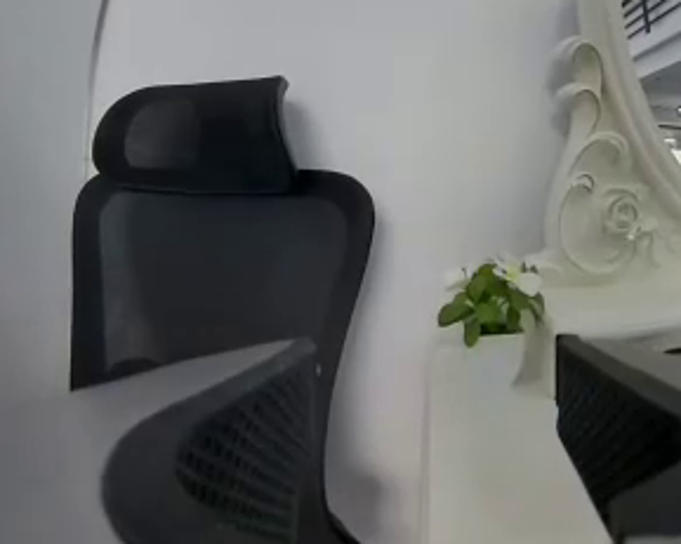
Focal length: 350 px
- How far away from the viewer does the point at (196,175) sit?
A) 0.899 m B) 0.506 m
- B) 0.506 m
- From this vantage point, how far off is the point at (510,151)?
A) 0.207 m B) 0.044 m C) 0.096 m D) 0.449 m
- D) 0.449 m
- depth of the point at (439,410)
A) 0.370 m B) 0.677 m C) 2.263 m D) 1.238 m
- A) 0.370 m
- please estimate depth for the point at (265,319)
A) 0.090 m B) 0.157 m C) 0.274 m D) 0.479 m
- D) 0.479 m
- How far from the camera would you say the point at (422,43) is?
A) 0.445 m B) 0.836 m
- A) 0.445 m
- Compute the norm of the vector from the point at (196,175) to the point at (130,163).
A) 0.070 m B) 0.129 m
- B) 0.129 m
